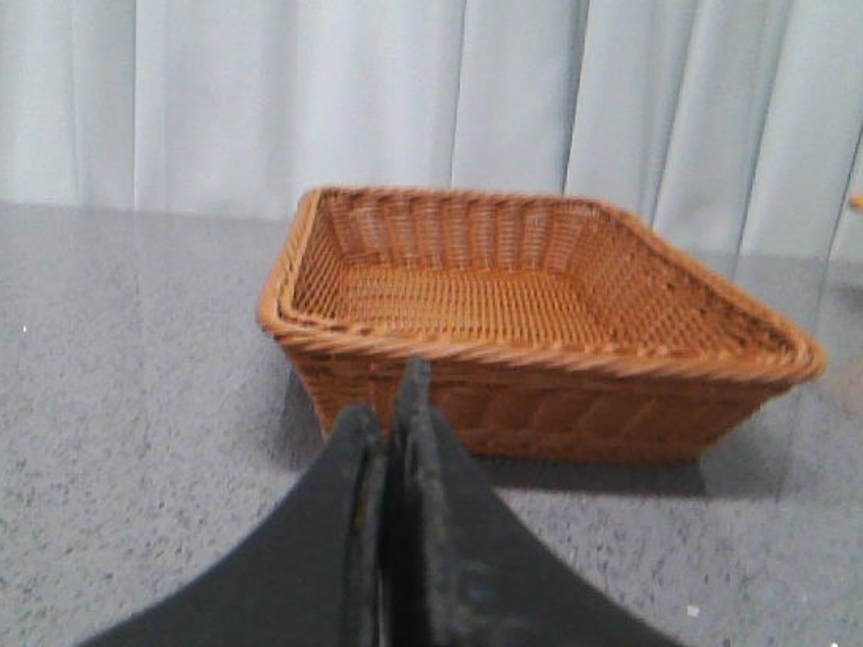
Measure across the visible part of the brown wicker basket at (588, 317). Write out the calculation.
True span ≈ 23.6 cm
Edges: (260, 304), (820, 348)
Span in the image = √((820 − 260)² + (348 − 304)²) = 562 px
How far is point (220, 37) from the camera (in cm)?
72.5
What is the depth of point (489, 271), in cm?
62.0
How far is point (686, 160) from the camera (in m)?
0.780
